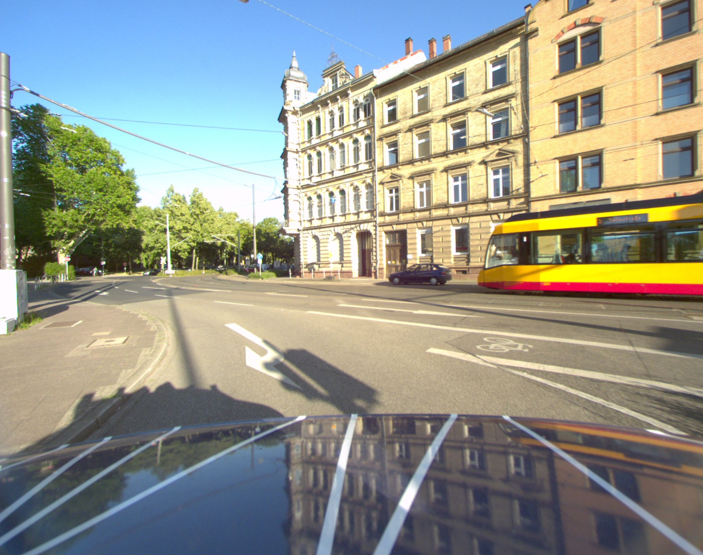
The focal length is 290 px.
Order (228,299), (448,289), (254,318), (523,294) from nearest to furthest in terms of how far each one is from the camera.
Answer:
(254,318) < (523,294) < (228,299) < (448,289)

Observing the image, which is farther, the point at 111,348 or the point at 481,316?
the point at 481,316

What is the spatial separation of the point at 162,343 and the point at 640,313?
39.7 feet

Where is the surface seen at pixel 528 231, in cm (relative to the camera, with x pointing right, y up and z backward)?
(684, 177, -1121)

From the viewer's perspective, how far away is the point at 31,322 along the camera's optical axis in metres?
8.04

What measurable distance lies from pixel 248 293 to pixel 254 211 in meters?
19.7

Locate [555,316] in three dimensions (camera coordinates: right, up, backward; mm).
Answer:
(5497, -1025, -7910)

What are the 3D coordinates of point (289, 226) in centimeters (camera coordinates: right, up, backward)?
(-614, 512, -2938)

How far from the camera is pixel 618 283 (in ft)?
31.6

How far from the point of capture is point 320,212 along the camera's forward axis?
28563 mm

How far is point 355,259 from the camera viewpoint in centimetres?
2635

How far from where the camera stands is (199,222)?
2341 inches

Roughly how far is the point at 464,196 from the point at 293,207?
16601 mm

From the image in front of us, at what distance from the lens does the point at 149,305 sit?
13.5m

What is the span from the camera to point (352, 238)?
2607 centimetres

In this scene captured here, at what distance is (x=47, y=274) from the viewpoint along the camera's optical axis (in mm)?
39141

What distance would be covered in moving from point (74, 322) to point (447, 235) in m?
19.8

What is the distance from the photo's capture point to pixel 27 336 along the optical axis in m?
6.95

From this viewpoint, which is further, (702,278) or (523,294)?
(523,294)

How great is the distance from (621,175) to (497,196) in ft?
20.3

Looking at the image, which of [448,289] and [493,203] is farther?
[493,203]

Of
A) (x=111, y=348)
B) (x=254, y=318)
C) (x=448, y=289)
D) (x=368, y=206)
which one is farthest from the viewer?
(x=368, y=206)

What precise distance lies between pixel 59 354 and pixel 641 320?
40.8ft
